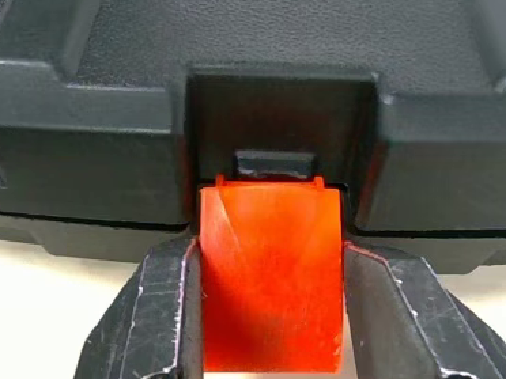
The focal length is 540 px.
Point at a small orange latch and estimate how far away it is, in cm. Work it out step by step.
Location: (272, 249)
Opposite edges: (271, 182), (271, 371)
Span in pixels = 371 - 182 = 189 px
Real span ≈ 3.6 cm
Distance = focal length * real span / span in pixels = 540 * 3.6 / 189 = 10.3 cm
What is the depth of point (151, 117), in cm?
9.3
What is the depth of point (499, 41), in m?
0.098
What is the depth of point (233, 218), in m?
0.101
